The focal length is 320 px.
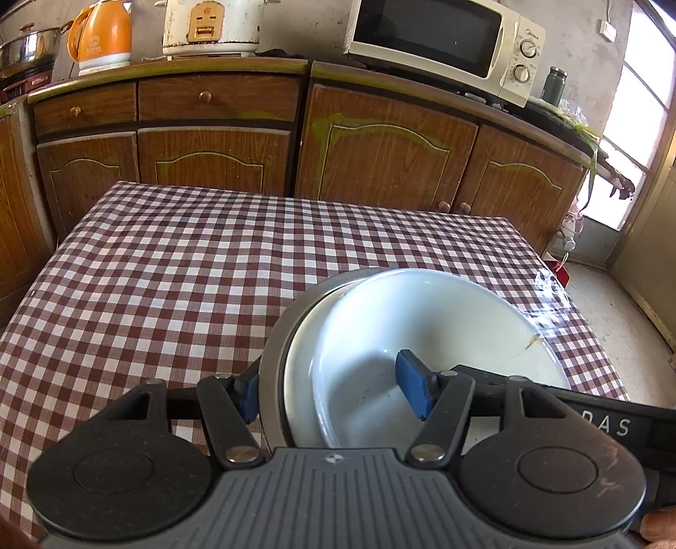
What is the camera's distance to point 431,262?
1.574ft

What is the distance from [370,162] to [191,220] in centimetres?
39.3

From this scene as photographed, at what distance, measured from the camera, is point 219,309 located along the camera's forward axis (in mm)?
339

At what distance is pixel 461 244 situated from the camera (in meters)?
0.544

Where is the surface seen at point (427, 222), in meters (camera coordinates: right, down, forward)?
(0.178, -0.127, 0.589)

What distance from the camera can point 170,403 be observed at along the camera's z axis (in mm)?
84

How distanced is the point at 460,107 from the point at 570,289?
1.365 metres

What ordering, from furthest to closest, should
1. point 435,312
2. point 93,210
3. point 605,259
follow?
1. point 605,259
2. point 93,210
3. point 435,312

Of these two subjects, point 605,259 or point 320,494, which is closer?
point 320,494

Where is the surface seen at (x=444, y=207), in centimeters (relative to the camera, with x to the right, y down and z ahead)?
(25.6, -19.1, 69.7)

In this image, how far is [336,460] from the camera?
58 mm

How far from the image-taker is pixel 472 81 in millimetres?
567

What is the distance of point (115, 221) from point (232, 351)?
1.080 feet

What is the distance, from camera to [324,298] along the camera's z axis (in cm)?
13.1

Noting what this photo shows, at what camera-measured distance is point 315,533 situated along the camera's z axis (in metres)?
0.039

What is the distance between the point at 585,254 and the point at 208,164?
2.225m

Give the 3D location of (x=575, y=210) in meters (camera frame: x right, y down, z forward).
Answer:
(0.851, -0.275, 0.857)

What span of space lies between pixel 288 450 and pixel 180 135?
2.344 ft

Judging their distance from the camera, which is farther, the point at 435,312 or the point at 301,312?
the point at 435,312

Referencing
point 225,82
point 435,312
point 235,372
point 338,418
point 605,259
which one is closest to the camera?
point 338,418

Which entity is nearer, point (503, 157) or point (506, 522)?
point (506, 522)

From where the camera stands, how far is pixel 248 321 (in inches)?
13.16

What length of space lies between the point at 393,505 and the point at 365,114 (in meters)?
0.657
